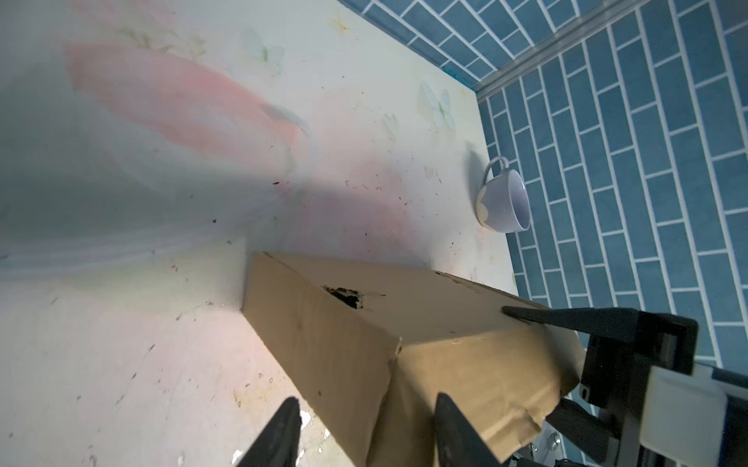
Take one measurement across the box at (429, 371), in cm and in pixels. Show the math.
True size ~ 22.9 cm
Opposite edges: (273, 355), (574, 386)
Apparent size = sqrt((574 - 273)**2 + (386 - 355)**2) = 303 px
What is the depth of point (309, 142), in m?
0.296
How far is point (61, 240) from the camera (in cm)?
15.9
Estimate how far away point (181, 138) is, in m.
0.211
